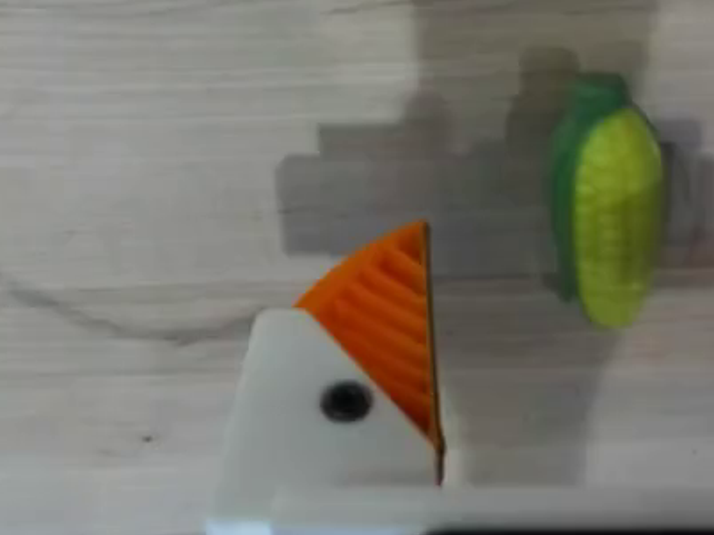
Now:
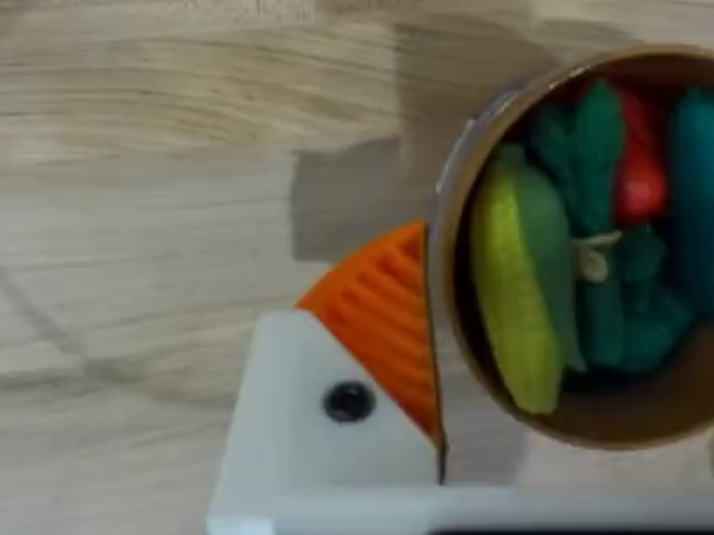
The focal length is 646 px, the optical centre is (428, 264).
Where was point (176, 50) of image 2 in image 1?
out of view
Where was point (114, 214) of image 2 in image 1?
out of view
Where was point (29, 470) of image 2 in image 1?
[215, 0]
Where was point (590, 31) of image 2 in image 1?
out of view
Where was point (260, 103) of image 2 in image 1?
out of view
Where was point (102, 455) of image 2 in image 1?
out of view
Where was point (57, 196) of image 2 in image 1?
out of view
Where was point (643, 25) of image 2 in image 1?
out of view
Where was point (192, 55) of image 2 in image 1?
out of view
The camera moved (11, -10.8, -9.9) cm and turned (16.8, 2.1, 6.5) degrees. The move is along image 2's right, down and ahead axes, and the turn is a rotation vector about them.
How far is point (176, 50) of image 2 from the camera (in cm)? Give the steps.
Match in image 1: out of view, so can't triangulate
Estimated depth ~ 28.3 cm
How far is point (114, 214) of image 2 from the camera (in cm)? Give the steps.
Match in image 1: out of view, so can't triangulate
Estimated depth ~ 29.0 cm
